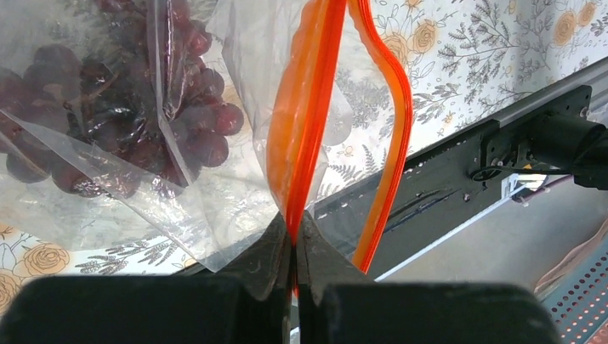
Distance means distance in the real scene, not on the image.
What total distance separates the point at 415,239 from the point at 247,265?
384 millimetres

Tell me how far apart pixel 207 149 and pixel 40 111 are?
0.354ft

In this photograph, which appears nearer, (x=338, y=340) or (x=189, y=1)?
(x=338, y=340)

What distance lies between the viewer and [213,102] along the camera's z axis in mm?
269

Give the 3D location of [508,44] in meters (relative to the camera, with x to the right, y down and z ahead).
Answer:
(0.222, -0.139, 0.396)

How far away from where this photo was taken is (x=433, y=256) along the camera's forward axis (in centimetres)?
47.1

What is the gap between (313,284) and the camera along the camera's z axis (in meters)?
0.074

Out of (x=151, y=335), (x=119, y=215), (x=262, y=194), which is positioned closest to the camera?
(x=151, y=335)

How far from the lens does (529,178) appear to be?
507 mm

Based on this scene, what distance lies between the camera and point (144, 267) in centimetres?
29.1

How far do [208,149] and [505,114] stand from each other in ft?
1.160

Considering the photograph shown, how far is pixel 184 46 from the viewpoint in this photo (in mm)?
249

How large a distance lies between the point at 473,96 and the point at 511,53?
66 millimetres

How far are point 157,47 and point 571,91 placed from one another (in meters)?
0.505

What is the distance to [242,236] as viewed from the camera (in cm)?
32.2

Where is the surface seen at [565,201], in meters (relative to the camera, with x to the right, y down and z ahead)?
(0.422, 0.048, 0.589)

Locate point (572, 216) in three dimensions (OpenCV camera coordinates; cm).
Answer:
(45.6, 7.5, 62.1)

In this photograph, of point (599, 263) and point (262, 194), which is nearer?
point (262, 194)

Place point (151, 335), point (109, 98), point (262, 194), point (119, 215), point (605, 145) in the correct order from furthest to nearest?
point (605, 145) > point (262, 194) > point (119, 215) > point (109, 98) > point (151, 335)

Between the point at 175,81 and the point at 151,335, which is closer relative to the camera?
the point at 151,335

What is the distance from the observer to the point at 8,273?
0.806 ft

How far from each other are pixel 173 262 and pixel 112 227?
59mm

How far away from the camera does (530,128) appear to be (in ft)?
1.479
